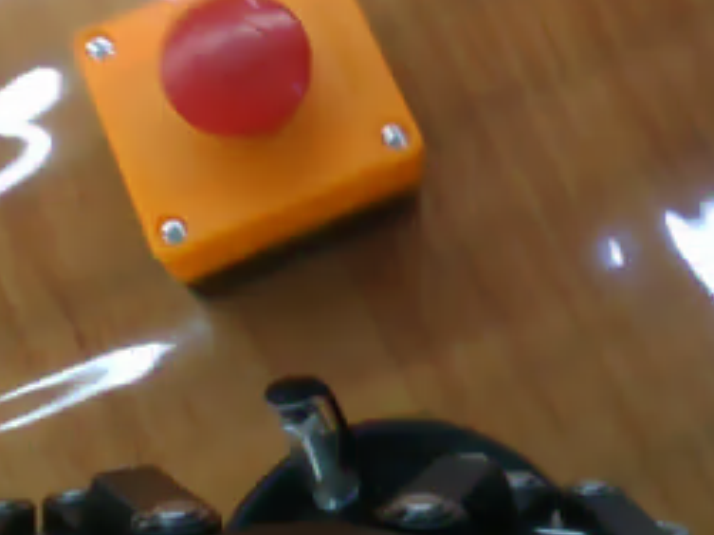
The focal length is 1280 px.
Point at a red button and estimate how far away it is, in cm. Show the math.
Pixel: (234, 49)
Edges: (163, 65), (308, 65)
Apparent size = 308 − 163 = 145 px
True size ≈ 3.6 cm
Distance from the camera = focal length × true size ÷ apparent size = 1280 × 3.6 ÷ 145 = 31.8 cm
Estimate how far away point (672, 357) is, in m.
0.38
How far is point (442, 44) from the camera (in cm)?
40.2
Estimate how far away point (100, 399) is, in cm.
39.7
